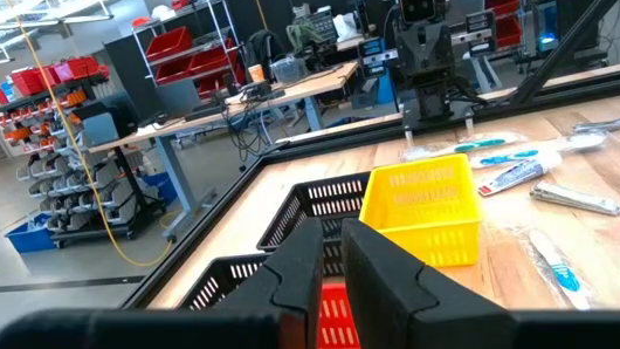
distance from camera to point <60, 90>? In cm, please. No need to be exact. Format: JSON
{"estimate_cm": 259}

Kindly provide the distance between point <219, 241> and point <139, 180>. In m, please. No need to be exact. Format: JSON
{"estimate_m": 3.02}

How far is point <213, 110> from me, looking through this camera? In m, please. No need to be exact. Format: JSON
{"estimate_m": 2.35}

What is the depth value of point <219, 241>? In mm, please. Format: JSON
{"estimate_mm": 566}

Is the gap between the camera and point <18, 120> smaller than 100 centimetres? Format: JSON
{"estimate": false}

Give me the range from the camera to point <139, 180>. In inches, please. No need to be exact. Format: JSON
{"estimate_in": 128}

